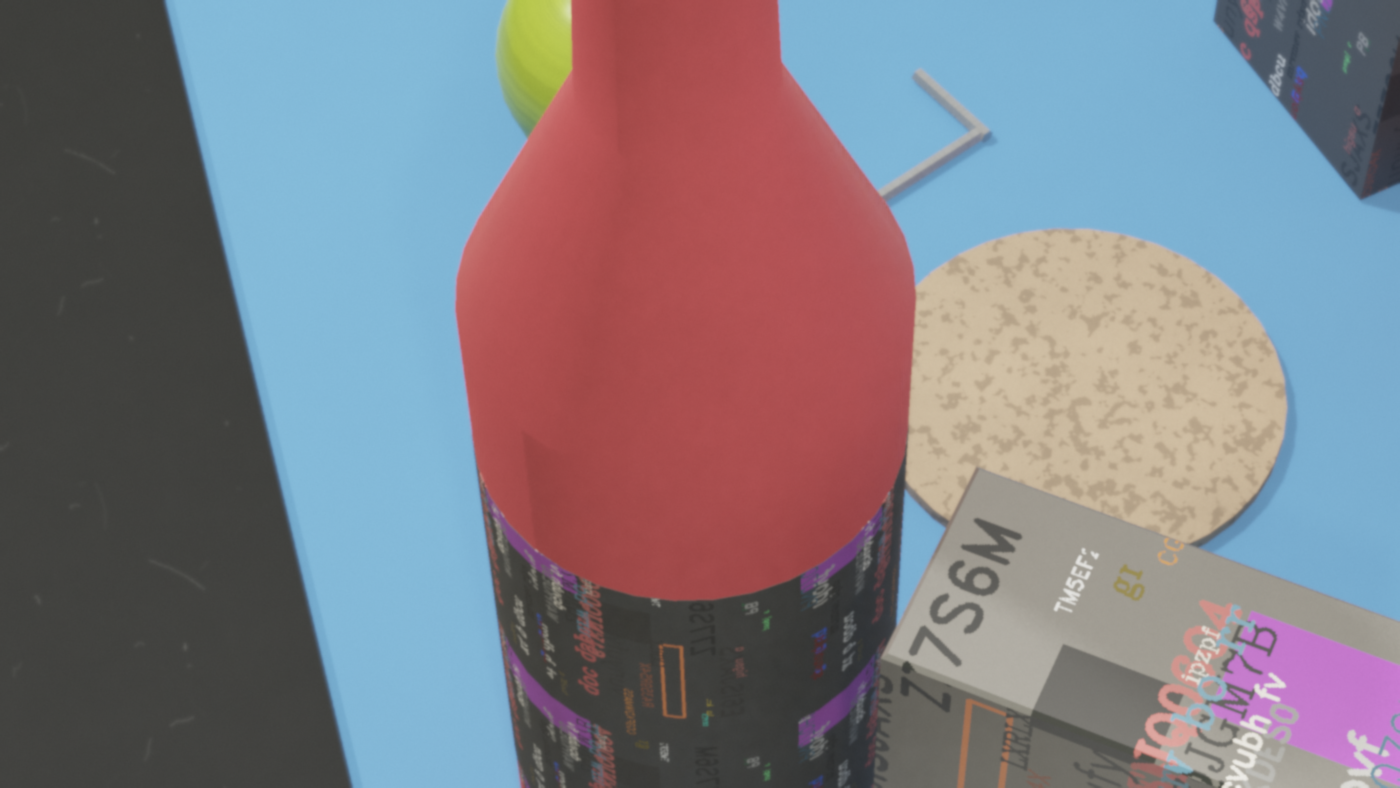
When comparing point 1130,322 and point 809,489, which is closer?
point 809,489

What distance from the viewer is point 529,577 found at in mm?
539

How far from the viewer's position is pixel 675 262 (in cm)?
47.2

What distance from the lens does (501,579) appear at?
0.56m

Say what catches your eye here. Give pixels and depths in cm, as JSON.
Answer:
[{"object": "coaster", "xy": [1093, 382], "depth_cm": 72.5}]

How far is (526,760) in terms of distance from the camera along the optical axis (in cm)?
60.9

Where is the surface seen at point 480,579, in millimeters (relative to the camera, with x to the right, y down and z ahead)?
(-49, 42, 702)

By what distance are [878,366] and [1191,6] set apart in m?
0.33

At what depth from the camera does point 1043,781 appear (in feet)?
1.59

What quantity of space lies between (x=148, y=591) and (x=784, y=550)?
1157 mm

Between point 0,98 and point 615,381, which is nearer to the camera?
point 615,381

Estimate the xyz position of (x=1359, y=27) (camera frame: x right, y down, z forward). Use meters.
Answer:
(0.153, -0.085, 0.726)

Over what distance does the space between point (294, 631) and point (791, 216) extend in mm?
1170

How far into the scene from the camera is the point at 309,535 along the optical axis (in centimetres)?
71.0

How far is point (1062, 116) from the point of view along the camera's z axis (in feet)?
2.55

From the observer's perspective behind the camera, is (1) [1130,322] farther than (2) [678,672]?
Yes

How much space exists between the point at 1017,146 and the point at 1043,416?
0.277 ft

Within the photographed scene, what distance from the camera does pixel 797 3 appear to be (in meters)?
0.80
